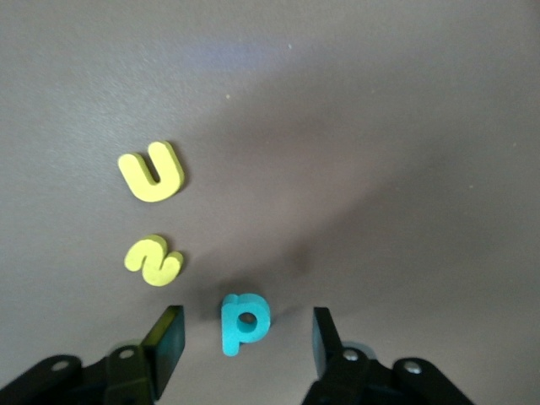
Estimate how far the point at 526,148 lies from the point at 241,141 in the physical scene.
A: 13.5cm B: 20.4cm C: 30.8cm D: 46.5cm
A
How far is it from the point at 22,235 over to the point at 365,251?
A: 3.8cm B: 1.8cm C: 16.9cm D: 8.0cm
C
distance from camera to the point at 291,213?
A: 5.3cm B: 9.2cm C: 15.9cm
C
Range to the point at 241,141?
A: 26.7cm B: 47.6cm C: 14.9cm
C
